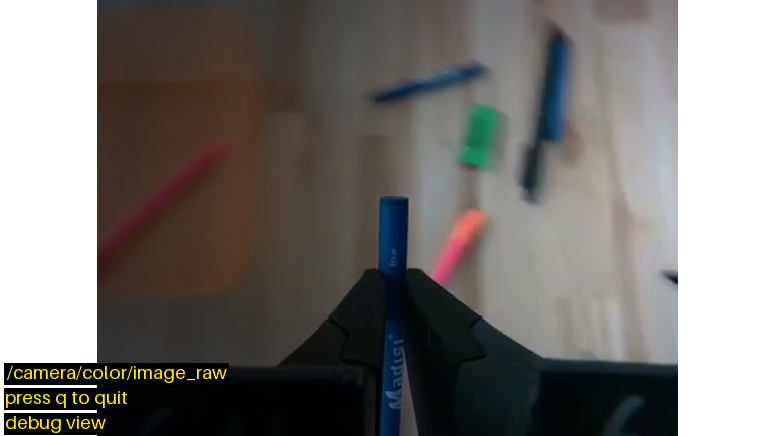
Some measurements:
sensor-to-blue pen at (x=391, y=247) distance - 103 mm.
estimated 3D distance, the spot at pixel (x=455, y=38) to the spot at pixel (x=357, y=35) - 80 mm.
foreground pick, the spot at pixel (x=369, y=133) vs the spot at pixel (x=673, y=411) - The spot at pixel (x=673, y=411).
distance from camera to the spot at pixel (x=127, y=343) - 265 mm.
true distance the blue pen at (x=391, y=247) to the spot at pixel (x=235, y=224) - 216 mm.
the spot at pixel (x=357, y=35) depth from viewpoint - 324 mm.
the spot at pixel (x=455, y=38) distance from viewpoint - 321 mm.
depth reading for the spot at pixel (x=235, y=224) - 286 mm.
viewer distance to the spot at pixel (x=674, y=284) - 269 mm.
